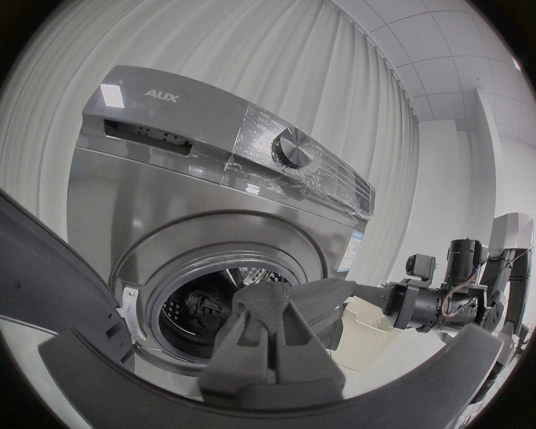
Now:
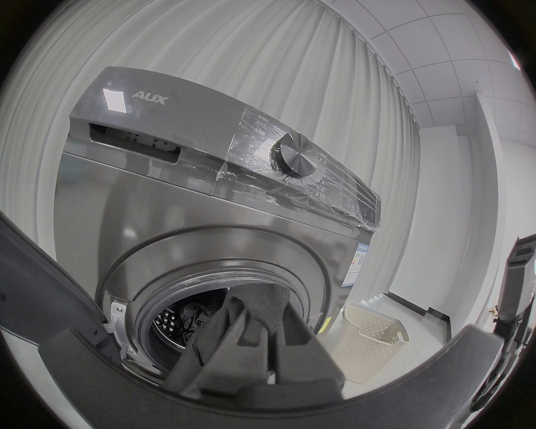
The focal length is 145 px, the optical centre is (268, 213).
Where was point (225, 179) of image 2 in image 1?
[232, 169]
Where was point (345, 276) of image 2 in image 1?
[341, 262]
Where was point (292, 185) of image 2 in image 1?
[290, 174]
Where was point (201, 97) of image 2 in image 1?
[208, 95]
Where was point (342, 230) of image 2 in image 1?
[337, 217]
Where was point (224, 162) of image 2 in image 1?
[231, 155]
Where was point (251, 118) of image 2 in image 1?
[254, 114]
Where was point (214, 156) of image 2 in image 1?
[223, 149]
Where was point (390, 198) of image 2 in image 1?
[388, 191]
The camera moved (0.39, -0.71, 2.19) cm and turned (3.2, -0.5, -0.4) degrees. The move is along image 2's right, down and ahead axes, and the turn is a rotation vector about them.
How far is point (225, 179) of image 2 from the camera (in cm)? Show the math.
Match in image 1: (232, 169)
Lens distortion: small
Without the rotation = (232, 169) rotated by (-3.2, 0.5, 0.4) degrees = (234, 178)
Parallax in x = 234 - 225 = 9 px, too small to triangulate
Depth by eye ≈ 15.3 cm
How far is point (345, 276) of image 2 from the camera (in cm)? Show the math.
Match in image 1: (341, 262)
Lens distortion: too large to triangulate
Depth by eye ≈ 29.4 cm
